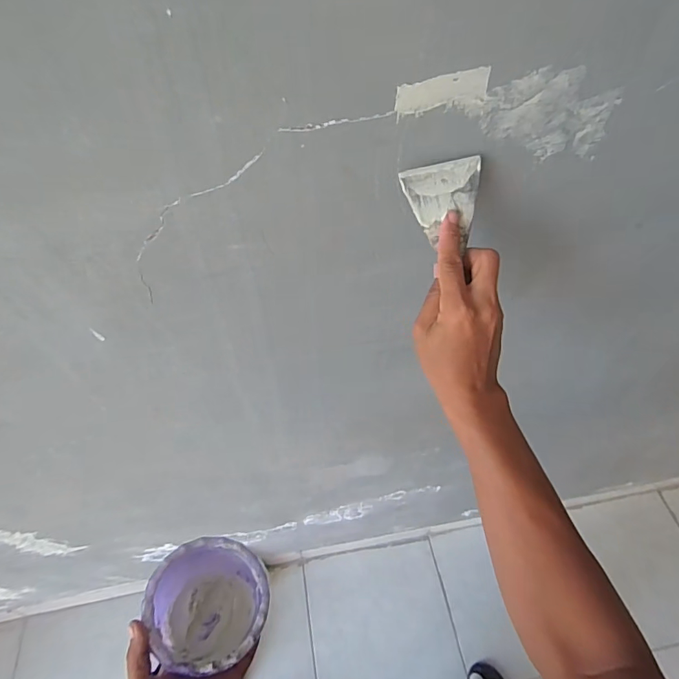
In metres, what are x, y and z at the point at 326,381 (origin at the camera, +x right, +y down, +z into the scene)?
(-0.018, 0.061, 0.666)

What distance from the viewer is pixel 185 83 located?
12.23 inches

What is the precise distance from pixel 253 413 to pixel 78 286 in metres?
0.308

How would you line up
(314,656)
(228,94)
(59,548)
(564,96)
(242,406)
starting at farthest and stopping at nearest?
(314,656) > (59,548) > (242,406) > (564,96) > (228,94)

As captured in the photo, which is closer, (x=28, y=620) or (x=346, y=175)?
(x=346, y=175)

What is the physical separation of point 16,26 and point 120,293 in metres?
0.231

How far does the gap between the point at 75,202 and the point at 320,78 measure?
222mm

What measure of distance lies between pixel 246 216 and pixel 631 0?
13.06 inches

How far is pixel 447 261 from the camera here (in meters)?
0.389

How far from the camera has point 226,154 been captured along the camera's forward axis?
35.6 centimetres

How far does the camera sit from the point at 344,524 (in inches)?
49.68

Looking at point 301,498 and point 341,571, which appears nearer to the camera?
point 301,498

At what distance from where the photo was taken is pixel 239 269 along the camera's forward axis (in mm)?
451

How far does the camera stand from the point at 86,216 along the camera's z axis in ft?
1.254

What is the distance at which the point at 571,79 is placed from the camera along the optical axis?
1.169 ft

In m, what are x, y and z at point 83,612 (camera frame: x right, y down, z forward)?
(-0.719, 0.765, 1.310)

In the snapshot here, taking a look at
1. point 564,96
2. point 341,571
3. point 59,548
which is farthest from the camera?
point 341,571

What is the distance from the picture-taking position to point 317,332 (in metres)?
0.555

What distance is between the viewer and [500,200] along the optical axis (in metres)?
0.440

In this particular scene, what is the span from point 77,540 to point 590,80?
1.129 metres

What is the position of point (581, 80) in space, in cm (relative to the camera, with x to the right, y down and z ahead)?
(19.6, -21.0, 35.9)

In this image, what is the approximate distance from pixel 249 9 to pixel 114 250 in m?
0.232

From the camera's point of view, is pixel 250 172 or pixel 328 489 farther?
pixel 328 489
